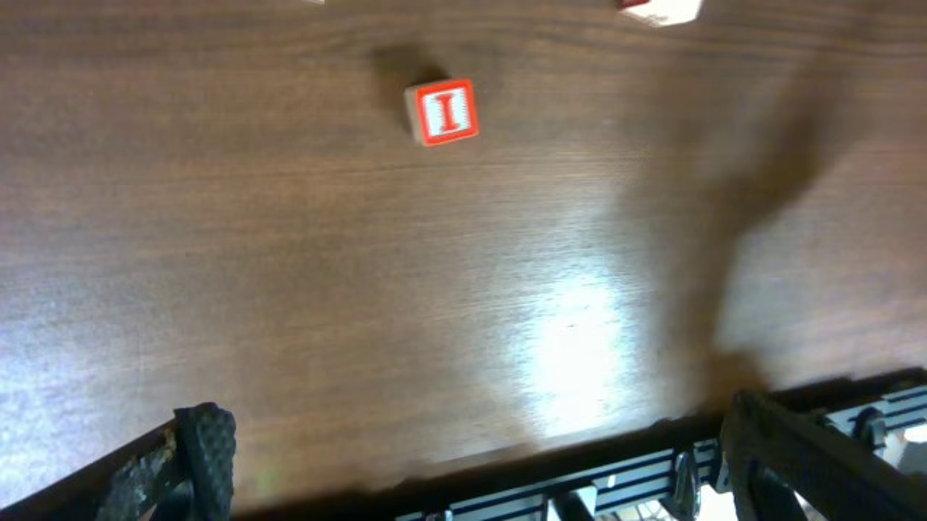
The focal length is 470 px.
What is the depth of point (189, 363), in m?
0.285
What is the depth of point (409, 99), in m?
0.263
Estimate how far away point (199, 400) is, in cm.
29.5
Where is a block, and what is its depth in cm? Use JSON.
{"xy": [439, 102], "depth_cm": 24.4}
